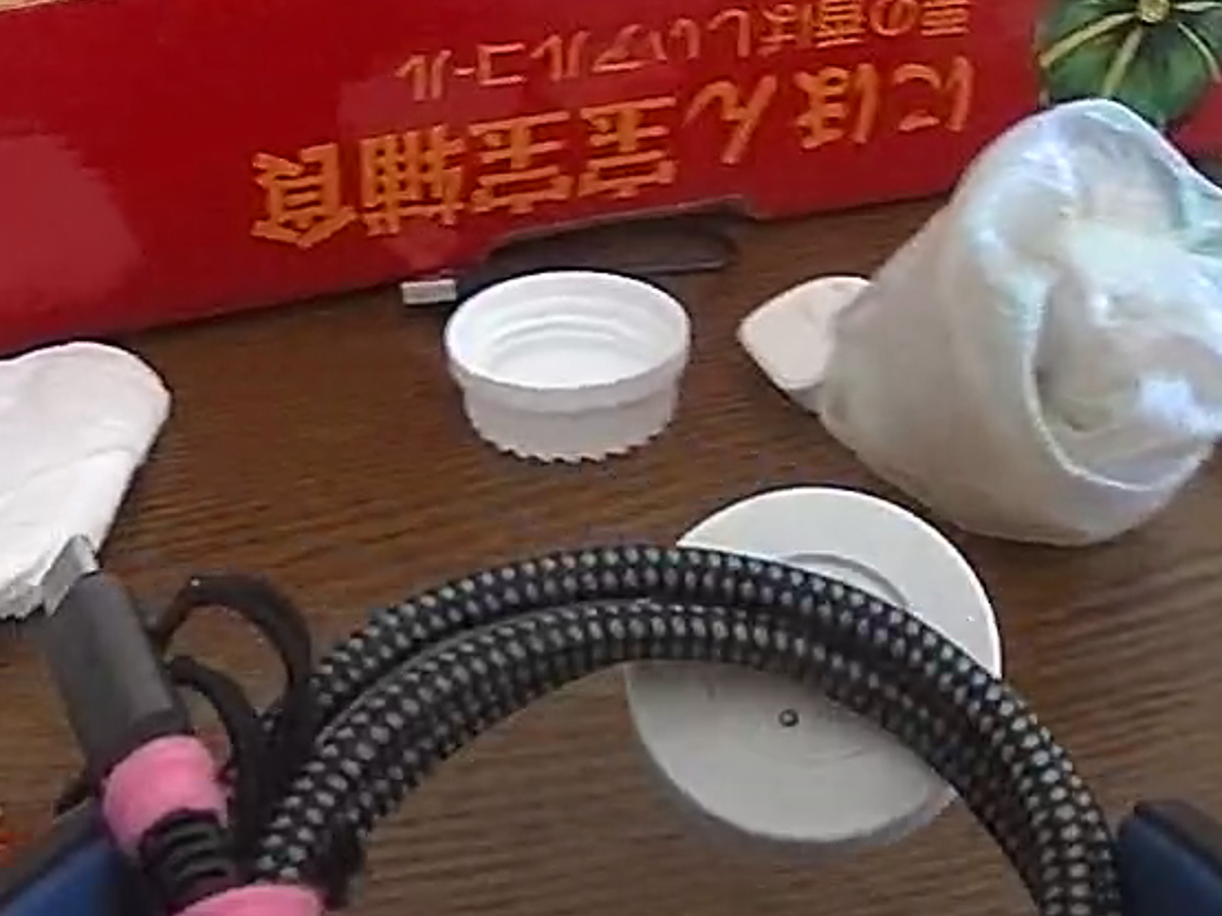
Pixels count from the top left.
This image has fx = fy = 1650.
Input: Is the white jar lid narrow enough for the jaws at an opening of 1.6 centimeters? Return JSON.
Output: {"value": false}
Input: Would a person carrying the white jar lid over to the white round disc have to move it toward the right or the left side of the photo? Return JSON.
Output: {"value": "right"}
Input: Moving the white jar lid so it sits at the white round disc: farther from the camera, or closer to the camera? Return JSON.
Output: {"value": "closer"}
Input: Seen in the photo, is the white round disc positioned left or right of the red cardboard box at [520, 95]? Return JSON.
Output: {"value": "right"}
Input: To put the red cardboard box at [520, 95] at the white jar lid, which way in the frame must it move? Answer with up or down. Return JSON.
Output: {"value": "down"}
